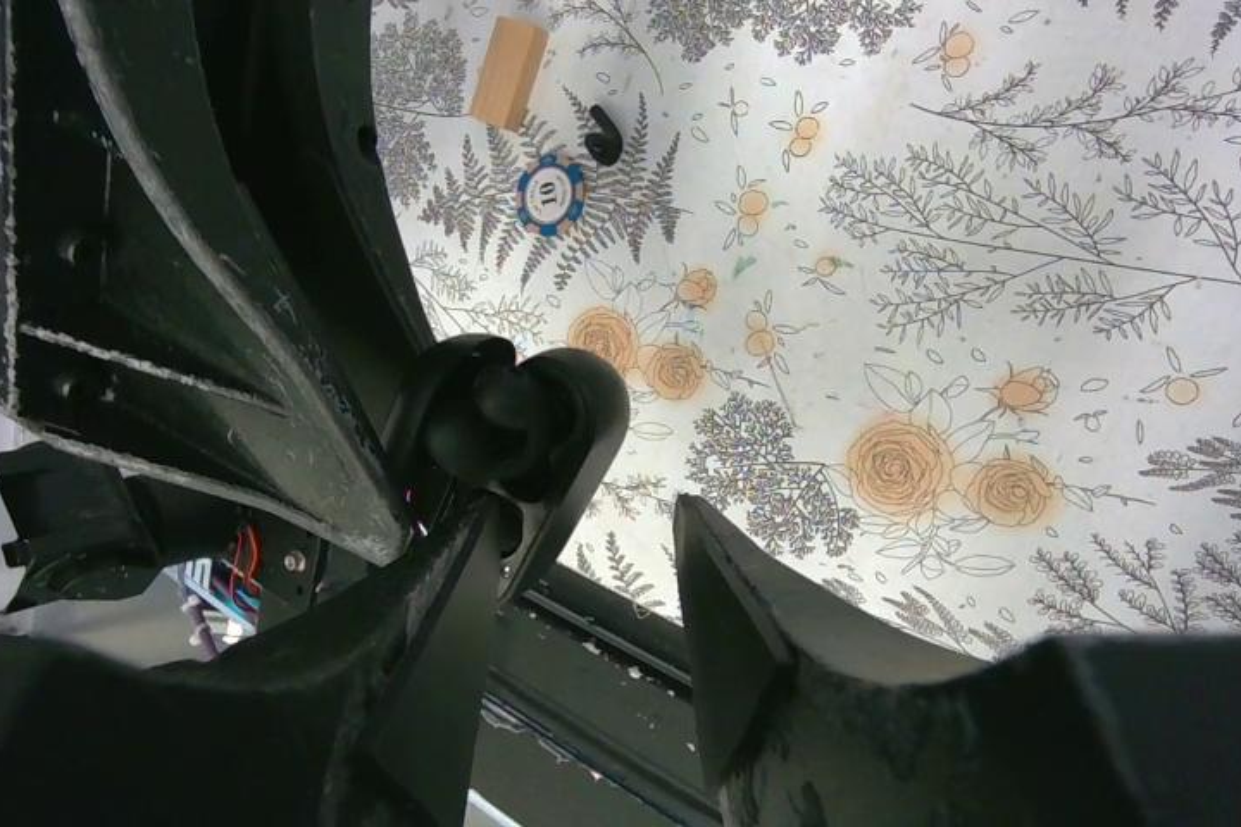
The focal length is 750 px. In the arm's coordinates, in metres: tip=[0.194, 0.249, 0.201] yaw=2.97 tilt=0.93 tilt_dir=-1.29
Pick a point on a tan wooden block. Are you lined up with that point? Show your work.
Tan wooden block: at (519, 38)
Spot straight below the gripper: (823, 436)
Error right in the image ~ -0.144 m
Error up in the image ~ 0.191 m
Image right, in the arm's axes = (cos(yaw), sin(yaw)) = (cos(2.97), sin(2.97)) = (-0.985, 0.171)
Image up, in the arm's axes = (-sin(yaw), cos(yaw)) = (-0.171, -0.985)
Move = error right * image right + error up * image up = -0.144 * (-0.985, 0.171) + 0.191 * (-0.171, -0.985) = (0.109, -0.213) m
Goal = tip + move = (0.194, 0.249) + (0.109, -0.213) = (0.303, 0.036) m
Distance to move = sqrt(0.109**2 + (-0.213)**2) = 0.239 m
Lined up (within 0.02 m)? 0.239 >= 0.02, so no
